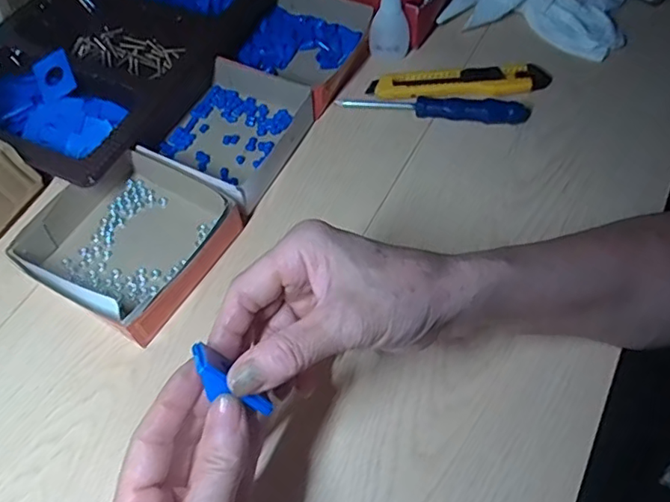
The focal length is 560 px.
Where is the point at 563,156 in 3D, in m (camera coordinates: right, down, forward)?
(0.192, -0.079, 0.471)

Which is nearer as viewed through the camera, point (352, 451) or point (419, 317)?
point (419, 317)

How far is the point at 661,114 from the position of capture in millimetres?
472

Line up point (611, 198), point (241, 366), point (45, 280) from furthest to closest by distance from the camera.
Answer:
point (611, 198) → point (45, 280) → point (241, 366)

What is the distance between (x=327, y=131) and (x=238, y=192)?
0.111 m

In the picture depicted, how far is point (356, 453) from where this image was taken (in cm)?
34.5

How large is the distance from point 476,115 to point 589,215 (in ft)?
0.397

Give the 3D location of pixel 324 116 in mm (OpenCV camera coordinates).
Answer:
(-9, -116, 487)

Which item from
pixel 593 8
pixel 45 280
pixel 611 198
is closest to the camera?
pixel 45 280

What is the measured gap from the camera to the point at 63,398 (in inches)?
14.54

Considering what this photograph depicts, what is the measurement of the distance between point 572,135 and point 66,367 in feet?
1.425

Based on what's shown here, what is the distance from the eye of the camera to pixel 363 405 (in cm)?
36.1

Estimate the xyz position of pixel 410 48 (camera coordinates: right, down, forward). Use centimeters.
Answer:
(7.0, -18.6, 51.5)

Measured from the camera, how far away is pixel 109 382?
0.373 metres

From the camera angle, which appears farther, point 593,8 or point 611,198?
point 593,8

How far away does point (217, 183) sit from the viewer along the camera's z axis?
0.414 metres

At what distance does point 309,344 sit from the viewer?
267 mm

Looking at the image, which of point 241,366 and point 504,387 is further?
point 504,387

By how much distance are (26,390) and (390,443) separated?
24.2 cm

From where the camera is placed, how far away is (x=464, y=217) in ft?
1.440

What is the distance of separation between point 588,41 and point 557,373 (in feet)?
1.046

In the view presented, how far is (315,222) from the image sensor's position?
0.986 feet

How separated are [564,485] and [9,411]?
352mm
